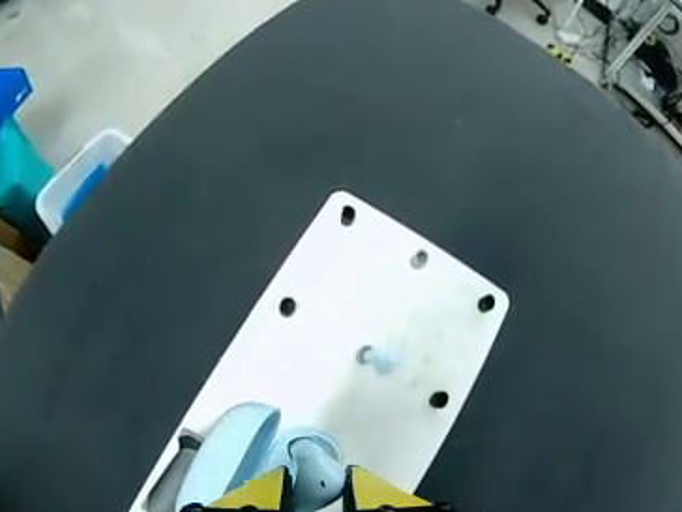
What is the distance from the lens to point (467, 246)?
307mm

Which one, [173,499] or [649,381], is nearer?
[173,499]

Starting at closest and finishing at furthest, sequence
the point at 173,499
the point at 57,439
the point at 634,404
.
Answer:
the point at 173,499, the point at 57,439, the point at 634,404

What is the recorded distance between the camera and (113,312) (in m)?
0.256

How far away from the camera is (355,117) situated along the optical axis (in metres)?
0.339

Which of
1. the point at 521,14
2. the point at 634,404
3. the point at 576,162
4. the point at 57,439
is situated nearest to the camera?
the point at 57,439

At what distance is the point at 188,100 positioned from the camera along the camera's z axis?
13.01 inches

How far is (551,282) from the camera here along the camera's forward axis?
1.012 feet

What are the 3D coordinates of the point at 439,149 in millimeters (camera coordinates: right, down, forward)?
(87, -97, 338)

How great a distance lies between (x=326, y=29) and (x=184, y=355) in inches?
14.09

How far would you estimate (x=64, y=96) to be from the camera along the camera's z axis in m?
1.243

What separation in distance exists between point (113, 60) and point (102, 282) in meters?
1.564

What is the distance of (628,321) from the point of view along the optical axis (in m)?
0.309

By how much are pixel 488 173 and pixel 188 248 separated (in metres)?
0.261

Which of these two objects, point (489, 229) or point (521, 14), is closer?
point (489, 229)

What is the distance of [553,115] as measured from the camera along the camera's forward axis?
0.384 meters

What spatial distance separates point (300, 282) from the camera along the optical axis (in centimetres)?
27.2

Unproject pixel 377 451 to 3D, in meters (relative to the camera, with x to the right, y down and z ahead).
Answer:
(0.026, 0.128, 0.238)

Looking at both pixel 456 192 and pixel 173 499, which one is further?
pixel 456 192

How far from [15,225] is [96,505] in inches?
39.58

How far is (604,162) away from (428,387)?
0.339 meters

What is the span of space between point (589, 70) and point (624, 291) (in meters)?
2.013

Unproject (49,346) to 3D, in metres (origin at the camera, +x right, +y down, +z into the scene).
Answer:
(-0.226, 0.061, 0.240)
